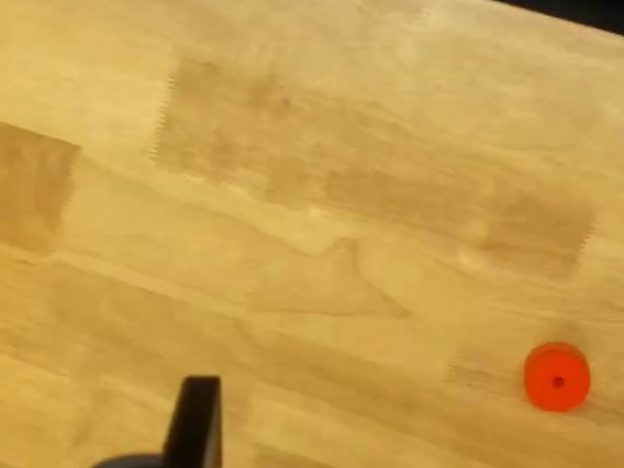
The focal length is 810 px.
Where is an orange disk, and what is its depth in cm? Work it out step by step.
Location: (556, 366)
Edges: (557, 343), (557, 411)
Apparent span = 411 - 343 = 68 px
True span ≈ 4.1 cm
Distance = focal length × true span / apparent span = 810 × 4.1 / 68 = 48.8 cm
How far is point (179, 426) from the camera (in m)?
0.134
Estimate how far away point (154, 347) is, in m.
0.543
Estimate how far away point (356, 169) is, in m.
0.493
